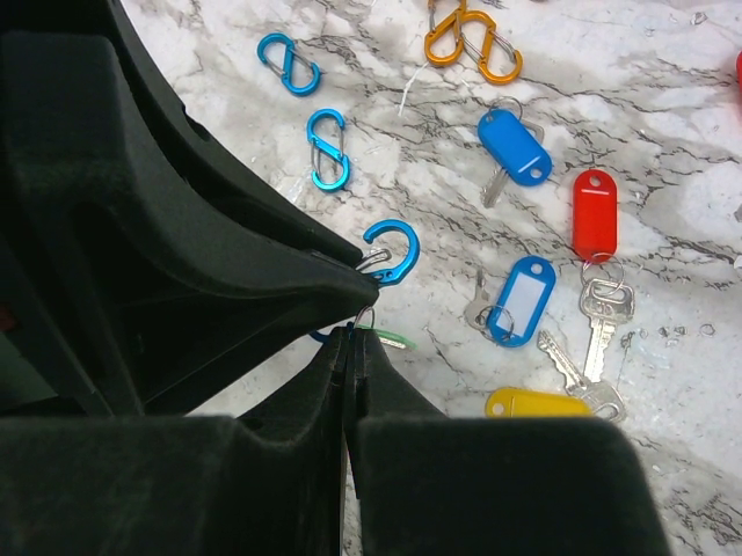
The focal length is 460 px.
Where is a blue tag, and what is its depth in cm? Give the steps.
Location: (506, 138)
Edges: (485, 114), (544, 181)
Span in pixels = sqrt((544 - 485)**2 + (181 - 114)**2) = 89 px
Physical span ~ 4.9 cm
Distance from the camera = focal length * physical span / span in pixels = 460 * 4.9 / 89 = 25.3 cm
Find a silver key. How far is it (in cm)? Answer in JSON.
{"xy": [606, 312], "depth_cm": 22.1}
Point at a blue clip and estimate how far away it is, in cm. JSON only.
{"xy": [276, 37], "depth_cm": 28.6}
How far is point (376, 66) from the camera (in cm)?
27.3
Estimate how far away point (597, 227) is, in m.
0.225
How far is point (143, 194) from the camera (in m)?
0.049
